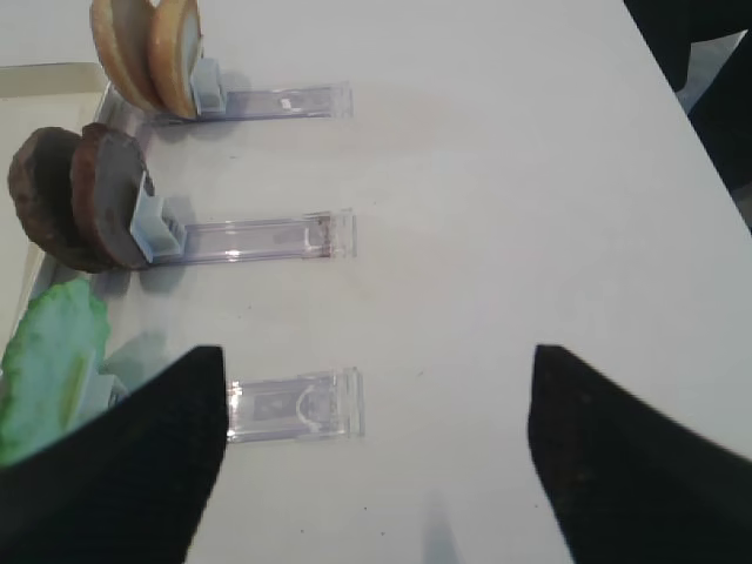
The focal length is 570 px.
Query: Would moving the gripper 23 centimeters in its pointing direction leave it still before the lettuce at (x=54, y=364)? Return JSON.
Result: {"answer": false}
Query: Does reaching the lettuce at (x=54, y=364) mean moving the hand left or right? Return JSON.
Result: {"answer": "left"}
